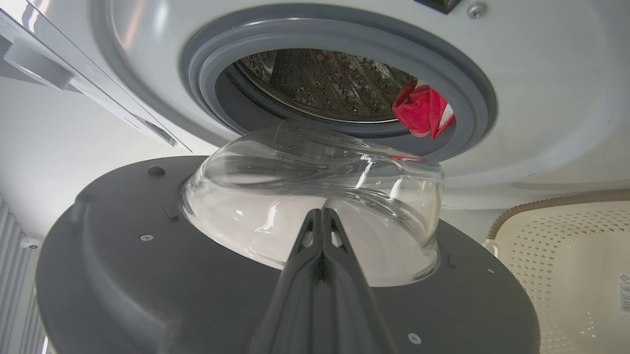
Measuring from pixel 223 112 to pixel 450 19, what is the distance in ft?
0.833

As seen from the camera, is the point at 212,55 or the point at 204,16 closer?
the point at 204,16

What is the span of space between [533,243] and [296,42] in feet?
1.626

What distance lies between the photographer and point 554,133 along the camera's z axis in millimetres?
209

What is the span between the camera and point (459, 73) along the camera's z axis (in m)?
0.159

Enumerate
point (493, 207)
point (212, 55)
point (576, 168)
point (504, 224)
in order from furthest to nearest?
point (493, 207), point (504, 224), point (576, 168), point (212, 55)

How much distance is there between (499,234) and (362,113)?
0.314 metres

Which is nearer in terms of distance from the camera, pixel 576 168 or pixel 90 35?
pixel 90 35

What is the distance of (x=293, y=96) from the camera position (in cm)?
41.6

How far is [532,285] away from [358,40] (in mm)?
501

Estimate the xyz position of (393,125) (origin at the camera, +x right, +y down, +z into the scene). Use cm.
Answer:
(14.0, -8.8, 41.3)

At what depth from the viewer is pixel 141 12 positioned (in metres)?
0.158

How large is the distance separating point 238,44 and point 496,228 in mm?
464

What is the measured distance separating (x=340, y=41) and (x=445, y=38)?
61 mm

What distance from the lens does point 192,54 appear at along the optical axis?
0.674ft

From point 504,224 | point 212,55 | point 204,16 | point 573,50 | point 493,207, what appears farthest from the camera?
point 493,207

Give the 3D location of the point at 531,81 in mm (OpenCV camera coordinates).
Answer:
(146, -63, 153)

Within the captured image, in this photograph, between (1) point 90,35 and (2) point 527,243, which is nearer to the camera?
(1) point 90,35

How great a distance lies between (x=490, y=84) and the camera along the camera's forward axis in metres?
0.165

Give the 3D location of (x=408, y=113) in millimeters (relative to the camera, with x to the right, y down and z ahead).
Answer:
(137, -88, 340)

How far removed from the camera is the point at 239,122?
32.7cm

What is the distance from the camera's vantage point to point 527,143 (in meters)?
0.244

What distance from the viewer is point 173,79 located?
0.848 feet
